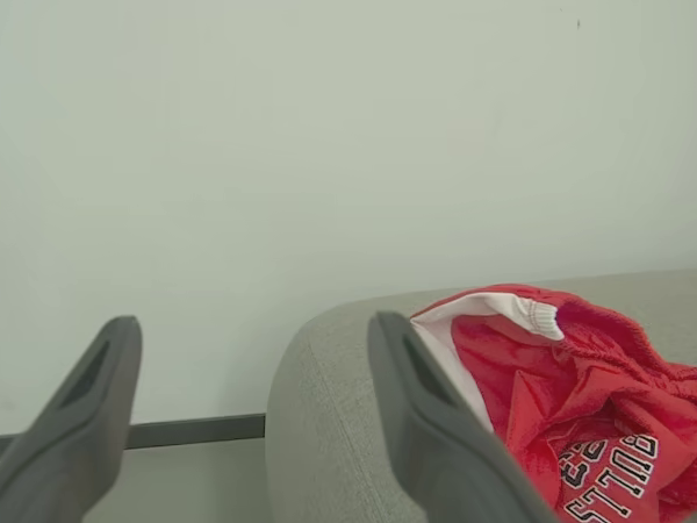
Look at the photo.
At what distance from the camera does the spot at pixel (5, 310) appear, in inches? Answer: 29.2
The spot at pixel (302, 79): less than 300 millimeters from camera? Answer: no
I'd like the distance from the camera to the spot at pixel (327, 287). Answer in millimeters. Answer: 852
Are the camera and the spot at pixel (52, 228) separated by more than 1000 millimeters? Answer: no
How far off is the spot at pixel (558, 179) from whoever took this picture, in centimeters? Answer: 87.2
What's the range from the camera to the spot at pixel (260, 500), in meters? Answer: 0.817
